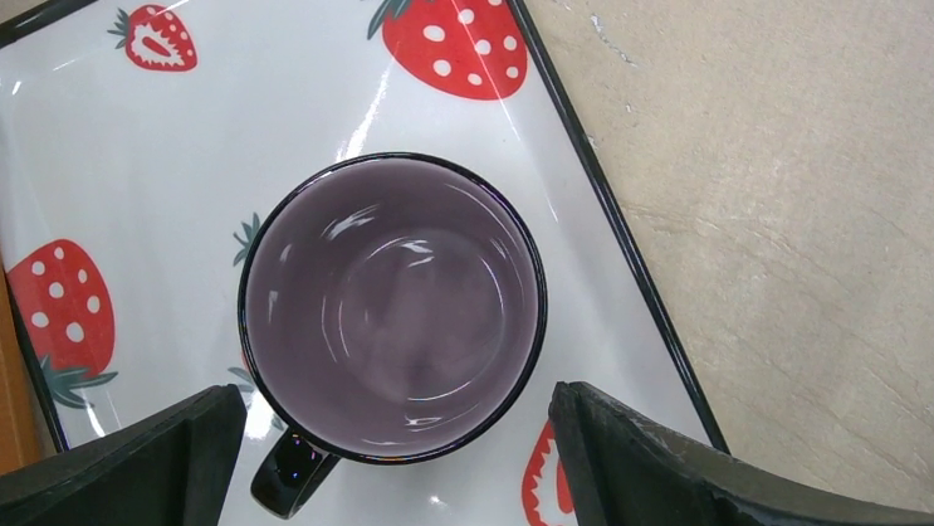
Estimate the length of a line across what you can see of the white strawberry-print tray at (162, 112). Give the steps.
Real span ~ 28.6 cm
Edge pixels: (15, 302), (659, 302)
Apparent span = 659 - 15 = 644 px
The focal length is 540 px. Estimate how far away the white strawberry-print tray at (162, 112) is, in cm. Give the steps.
Distance from the camera = focal length * real span / apparent span = 540 * 28.6 / 644 = 24.0 cm
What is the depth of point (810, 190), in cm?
22.8
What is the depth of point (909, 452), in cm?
21.9
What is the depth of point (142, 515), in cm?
9.8
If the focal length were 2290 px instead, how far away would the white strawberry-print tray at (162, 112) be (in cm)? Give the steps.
Distance from the camera = focal length * real span / apparent span = 2290 * 28.6 / 644 = 101.7 cm
